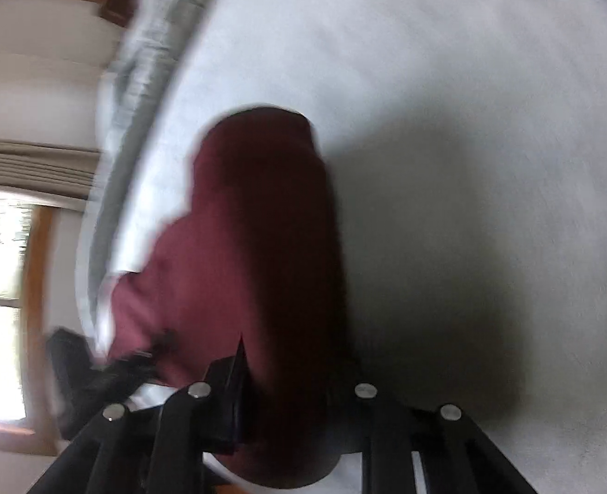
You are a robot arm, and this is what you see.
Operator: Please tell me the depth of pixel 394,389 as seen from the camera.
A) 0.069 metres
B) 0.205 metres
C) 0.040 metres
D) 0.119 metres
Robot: D
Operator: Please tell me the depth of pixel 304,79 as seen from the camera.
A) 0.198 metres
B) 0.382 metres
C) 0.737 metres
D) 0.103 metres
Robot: A
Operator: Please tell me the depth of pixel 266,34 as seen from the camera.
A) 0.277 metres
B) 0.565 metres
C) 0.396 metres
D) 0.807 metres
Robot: A
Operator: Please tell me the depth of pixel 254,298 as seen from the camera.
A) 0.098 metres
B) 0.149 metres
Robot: A
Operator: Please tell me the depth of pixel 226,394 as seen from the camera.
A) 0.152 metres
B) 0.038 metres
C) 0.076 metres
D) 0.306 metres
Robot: C
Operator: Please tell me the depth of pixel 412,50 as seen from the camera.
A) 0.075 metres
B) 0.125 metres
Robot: B
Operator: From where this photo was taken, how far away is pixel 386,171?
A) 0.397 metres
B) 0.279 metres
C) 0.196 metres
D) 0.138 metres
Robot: D
